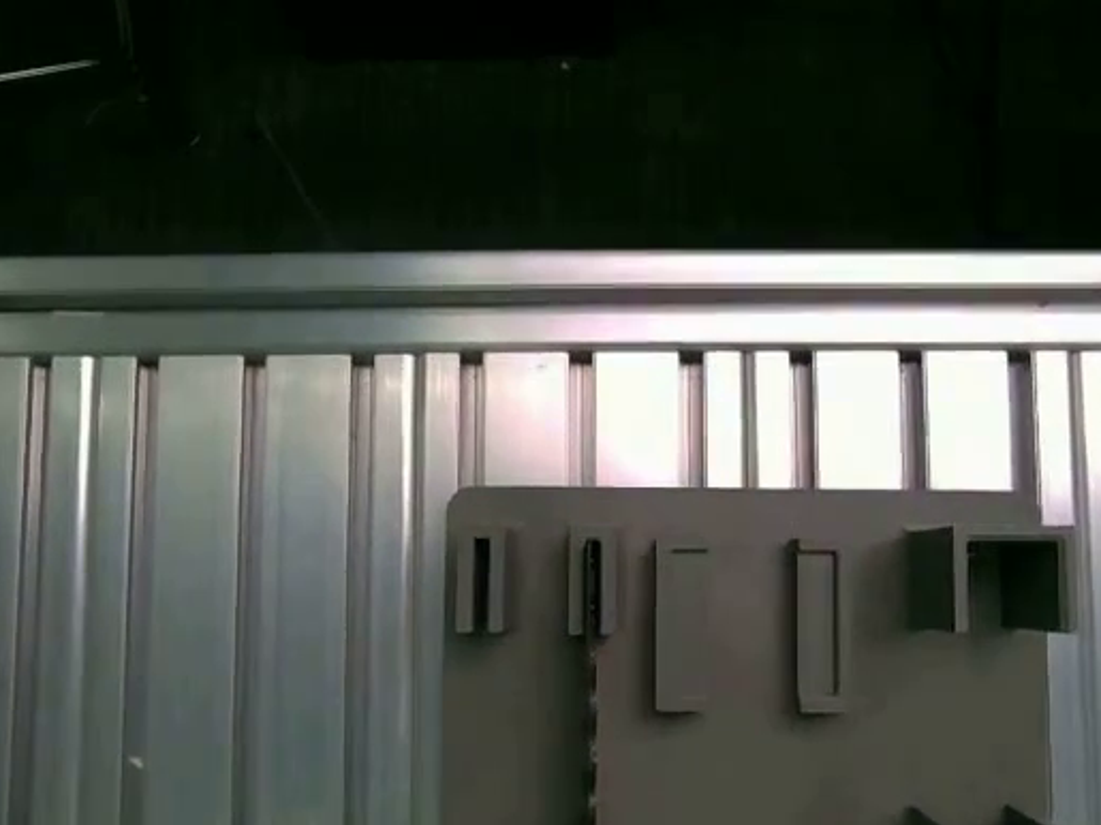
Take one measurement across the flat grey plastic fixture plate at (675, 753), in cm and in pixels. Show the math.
Physical size ≈ 20.6 cm
Endpoints: (445, 753), (1046, 753)
Size in pixels = 1046 - 445 = 601 px
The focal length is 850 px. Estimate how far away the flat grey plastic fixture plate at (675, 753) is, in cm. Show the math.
Depth = focal length * physical size / size in pixels = 850 * 20.6 / 601 = 29.1 cm
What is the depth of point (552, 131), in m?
1.149
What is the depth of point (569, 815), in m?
0.288
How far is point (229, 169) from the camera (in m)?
1.146
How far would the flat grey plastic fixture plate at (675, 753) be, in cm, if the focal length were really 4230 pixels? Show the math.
Depth = focal length * physical size / size in pixels = 4230 * 20.6 / 601 = 145.0 cm
